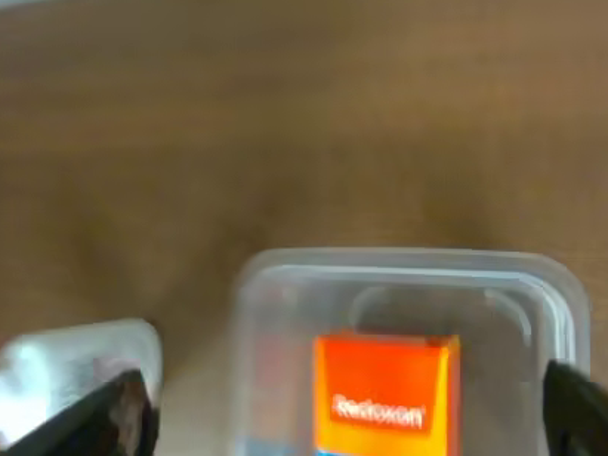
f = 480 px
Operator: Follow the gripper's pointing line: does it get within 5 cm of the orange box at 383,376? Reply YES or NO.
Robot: NO.
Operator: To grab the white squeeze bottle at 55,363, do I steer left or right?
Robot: left
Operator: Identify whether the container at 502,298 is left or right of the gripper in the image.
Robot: Right!
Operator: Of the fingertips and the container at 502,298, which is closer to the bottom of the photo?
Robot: The fingertips.
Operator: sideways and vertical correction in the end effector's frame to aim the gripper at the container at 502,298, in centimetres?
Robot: 9.3 cm to the right; 7.3 cm down.
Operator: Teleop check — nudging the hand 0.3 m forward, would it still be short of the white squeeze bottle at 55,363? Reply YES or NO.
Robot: NO.
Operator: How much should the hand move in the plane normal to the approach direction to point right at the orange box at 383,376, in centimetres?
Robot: 2.3 cm to the right; 6.6 cm down.
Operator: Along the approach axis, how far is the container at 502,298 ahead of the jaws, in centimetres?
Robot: Approx. 14.4 cm.
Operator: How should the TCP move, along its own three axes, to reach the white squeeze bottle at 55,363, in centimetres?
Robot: 15.6 cm to the left; 11.8 cm down; 14.2 cm forward.
